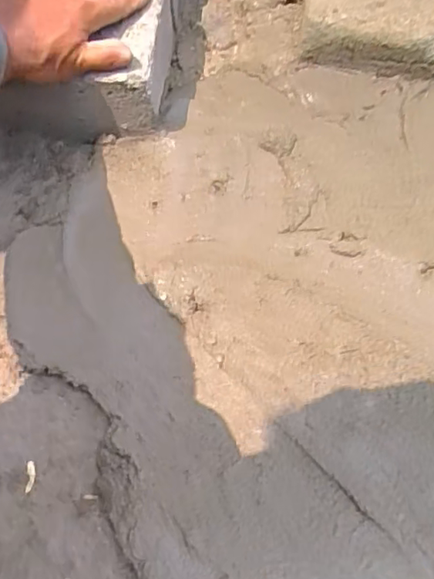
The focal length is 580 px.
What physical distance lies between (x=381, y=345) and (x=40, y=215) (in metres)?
0.343

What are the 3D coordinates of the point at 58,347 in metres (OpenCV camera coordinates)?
(-0.139, 0.051, 0.505)

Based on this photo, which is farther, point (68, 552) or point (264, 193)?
point (264, 193)

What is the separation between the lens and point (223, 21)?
0.655 meters

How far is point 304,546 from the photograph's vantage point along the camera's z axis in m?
0.443

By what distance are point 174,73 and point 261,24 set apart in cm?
10.8

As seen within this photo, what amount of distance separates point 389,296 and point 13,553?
39.2 centimetres

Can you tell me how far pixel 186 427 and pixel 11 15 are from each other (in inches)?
14.50

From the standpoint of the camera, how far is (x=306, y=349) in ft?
1.686

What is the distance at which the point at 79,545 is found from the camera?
472 mm

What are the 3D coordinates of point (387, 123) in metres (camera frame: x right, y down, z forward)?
(0.174, -0.169, 0.607)

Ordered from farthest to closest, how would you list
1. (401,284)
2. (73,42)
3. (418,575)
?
(401,284) > (73,42) > (418,575)

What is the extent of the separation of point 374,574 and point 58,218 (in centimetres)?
40.7

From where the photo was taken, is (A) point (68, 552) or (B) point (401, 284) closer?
(A) point (68, 552)

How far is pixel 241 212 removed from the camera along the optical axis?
1.857 feet

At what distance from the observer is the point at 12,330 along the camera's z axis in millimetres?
514

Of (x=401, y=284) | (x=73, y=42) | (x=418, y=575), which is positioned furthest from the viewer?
(x=401, y=284)

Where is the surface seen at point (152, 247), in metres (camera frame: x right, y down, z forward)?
(-0.061, -0.040, 0.546)

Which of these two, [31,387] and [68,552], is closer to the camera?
[68,552]

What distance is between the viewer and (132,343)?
509mm

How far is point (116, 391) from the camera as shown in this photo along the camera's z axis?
19.33 inches

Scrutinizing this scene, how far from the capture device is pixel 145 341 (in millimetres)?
510

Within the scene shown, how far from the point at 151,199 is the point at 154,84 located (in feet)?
0.347
